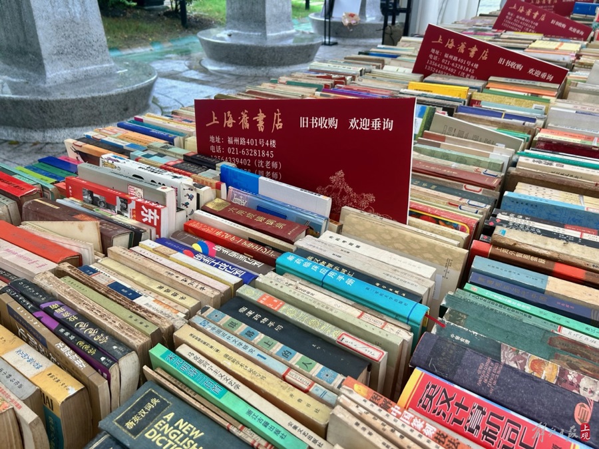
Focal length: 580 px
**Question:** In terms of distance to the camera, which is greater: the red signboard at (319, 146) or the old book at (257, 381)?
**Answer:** The red signboard is further.

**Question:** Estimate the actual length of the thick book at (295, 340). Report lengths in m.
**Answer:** Approximately 0.179 m.

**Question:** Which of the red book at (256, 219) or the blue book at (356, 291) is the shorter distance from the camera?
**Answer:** Pretty sure it's the blue book.

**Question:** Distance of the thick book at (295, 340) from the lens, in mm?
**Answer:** Close to 637 mm.

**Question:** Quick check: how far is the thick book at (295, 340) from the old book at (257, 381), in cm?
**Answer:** About 6.9 cm apart.

